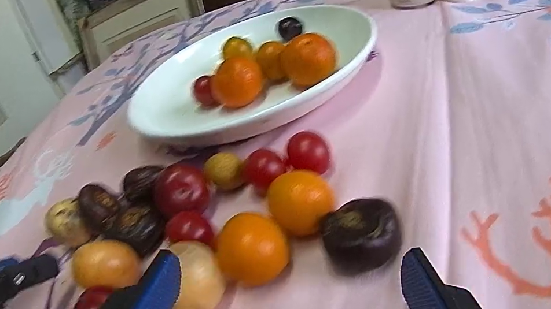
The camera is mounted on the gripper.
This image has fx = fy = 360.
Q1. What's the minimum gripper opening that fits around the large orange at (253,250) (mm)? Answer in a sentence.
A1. The large orange at (253,250) measures 38 mm across.

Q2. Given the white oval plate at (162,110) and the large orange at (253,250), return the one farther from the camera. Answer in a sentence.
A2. From the camera's viewpoint, the farther of the white oval plate at (162,110) and the large orange at (253,250) is the white oval plate.

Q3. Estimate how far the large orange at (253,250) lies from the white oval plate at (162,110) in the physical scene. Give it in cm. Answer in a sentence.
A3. Measured in 3D, the distance from the white oval plate at (162,110) to the large orange at (253,250) is 24 cm.

